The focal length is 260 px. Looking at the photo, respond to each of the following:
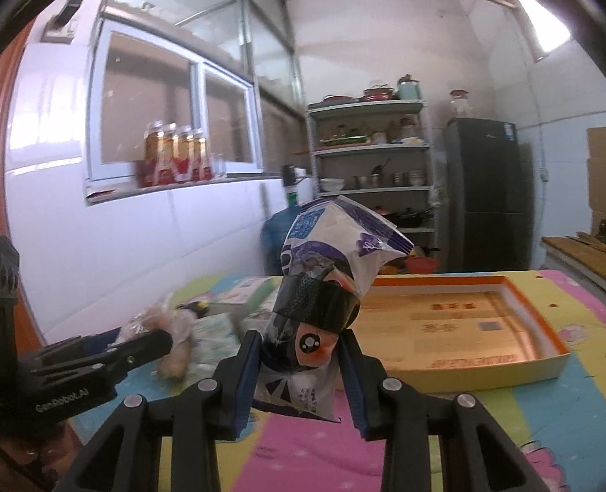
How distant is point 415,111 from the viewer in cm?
191.7

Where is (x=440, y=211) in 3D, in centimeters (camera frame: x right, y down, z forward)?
(123.5, -33.3, 205.6)

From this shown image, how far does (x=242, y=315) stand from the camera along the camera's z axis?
12.63 inches

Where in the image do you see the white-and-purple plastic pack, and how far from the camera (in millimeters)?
(329, 253), 114 millimeters

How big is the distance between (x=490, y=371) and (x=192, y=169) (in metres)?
0.821

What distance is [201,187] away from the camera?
2.463ft

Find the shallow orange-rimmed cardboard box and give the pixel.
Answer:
[545,336]

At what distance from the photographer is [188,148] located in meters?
0.678

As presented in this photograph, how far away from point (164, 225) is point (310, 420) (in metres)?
0.588

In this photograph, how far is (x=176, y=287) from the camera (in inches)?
24.50

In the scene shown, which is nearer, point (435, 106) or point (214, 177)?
point (214, 177)

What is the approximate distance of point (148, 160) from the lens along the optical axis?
560 mm

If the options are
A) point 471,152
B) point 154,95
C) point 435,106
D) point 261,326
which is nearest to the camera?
point 261,326

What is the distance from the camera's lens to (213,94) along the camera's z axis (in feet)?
3.187

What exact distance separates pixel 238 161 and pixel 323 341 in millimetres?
1254

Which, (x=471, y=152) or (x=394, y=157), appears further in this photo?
(x=394, y=157)

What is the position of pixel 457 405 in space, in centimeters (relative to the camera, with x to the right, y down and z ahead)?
(4.9, 4.9, 5.7)

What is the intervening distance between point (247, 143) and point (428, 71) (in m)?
1.984

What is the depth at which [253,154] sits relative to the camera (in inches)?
52.92
